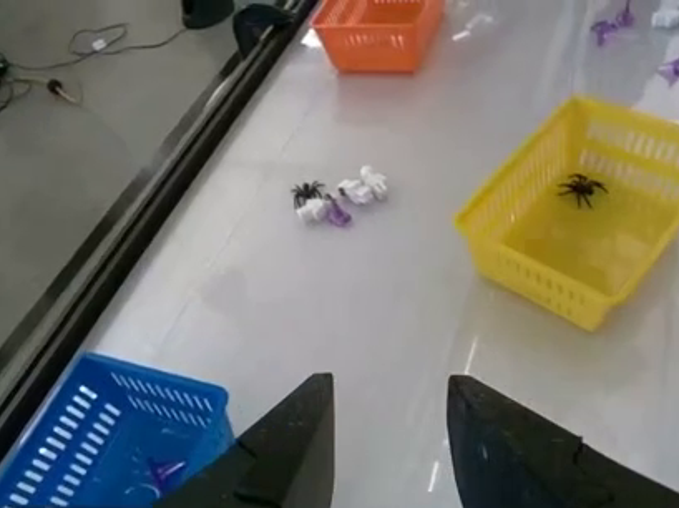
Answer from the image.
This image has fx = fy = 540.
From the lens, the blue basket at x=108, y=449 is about 357 mm away.
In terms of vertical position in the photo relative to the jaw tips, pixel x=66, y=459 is further down.
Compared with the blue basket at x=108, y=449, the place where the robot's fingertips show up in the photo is higher.
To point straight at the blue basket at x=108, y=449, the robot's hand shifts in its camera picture down.
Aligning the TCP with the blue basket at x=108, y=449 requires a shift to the left.
